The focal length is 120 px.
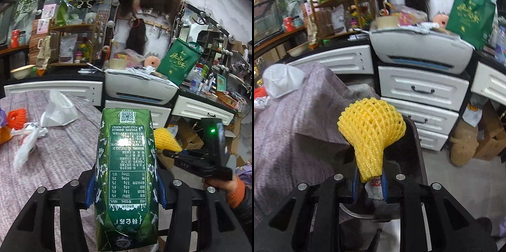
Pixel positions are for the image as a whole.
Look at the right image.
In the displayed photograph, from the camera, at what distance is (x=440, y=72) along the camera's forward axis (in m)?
0.426

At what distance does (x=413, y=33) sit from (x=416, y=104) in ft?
1.158

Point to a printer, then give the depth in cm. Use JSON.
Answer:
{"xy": [419, 48], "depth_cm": 35.2}

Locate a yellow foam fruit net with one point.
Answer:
(371, 132)

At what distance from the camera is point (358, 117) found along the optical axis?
0.117 m

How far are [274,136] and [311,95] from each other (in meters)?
0.107

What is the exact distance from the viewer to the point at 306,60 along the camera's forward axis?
0.576 metres

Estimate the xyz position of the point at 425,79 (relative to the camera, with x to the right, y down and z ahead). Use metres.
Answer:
(0.206, -0.204, 0.471)

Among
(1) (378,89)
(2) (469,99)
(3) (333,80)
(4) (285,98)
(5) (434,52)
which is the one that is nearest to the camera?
(4) (285,98)

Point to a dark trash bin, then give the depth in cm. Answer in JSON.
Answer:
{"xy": [414, 155], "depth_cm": 31.8}

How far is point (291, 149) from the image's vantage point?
132mm

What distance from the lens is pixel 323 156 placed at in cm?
22.3

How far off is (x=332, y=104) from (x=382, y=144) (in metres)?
0.190

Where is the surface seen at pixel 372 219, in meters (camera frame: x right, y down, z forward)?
(-0.010, 0.192, 0.189)

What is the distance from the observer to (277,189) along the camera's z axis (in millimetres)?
102

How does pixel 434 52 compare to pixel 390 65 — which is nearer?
pixel 434 52

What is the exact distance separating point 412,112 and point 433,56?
1.077 feet

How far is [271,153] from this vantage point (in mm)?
115

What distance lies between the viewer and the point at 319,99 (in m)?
0.203

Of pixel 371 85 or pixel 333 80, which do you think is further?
pixel 371 85
